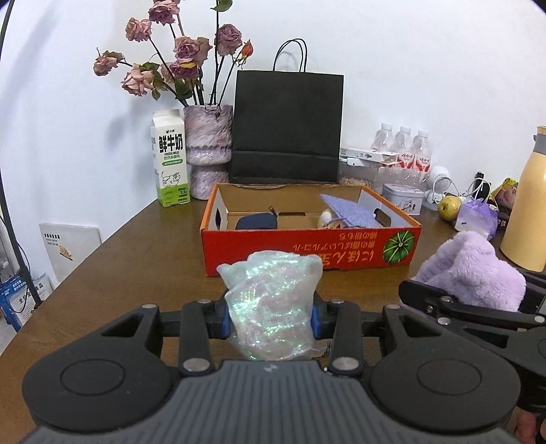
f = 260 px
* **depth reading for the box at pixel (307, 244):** 0.33 m
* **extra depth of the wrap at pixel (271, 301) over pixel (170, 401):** 0.07 m
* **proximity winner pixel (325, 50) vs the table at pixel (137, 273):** the table at pixel (137, 273)
